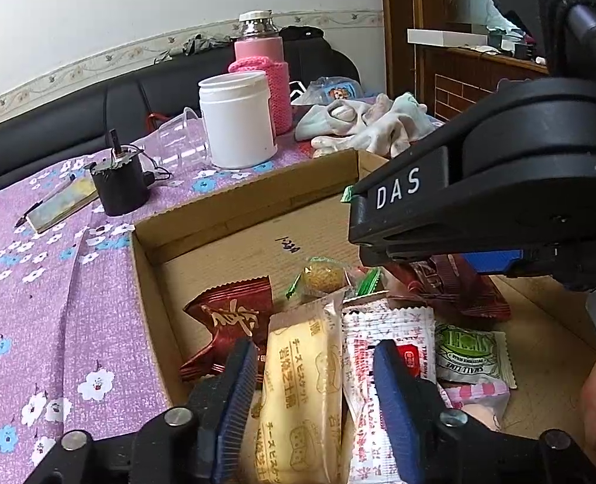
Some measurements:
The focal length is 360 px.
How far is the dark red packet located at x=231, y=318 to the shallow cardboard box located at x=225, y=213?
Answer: 4.8 in
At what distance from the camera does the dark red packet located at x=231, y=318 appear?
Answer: 6.8 in
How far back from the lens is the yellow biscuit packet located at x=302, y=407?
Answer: 5.1 in
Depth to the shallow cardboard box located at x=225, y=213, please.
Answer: 10.9 in
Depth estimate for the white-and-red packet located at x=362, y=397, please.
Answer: 5.0 in
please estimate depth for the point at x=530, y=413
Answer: 5.2 in
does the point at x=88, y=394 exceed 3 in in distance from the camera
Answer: yep
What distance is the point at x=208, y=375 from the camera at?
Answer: 6.6 in
